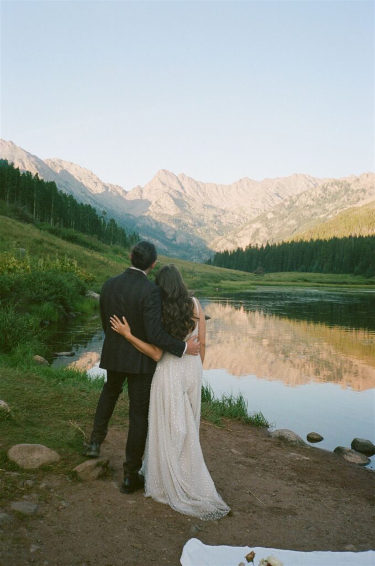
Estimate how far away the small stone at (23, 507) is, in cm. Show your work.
Opposite edges: (10, 505), (37, 509)
Actual size ≈ 31.4 cm
Size in pixels = √((37 − 10)² + (509 − 505)²) = 27 px
Focal length ≈ 450 px
Distance = focal length × actual size / size in pixels = 450 × 31.4 / 27 = 523.3 cm
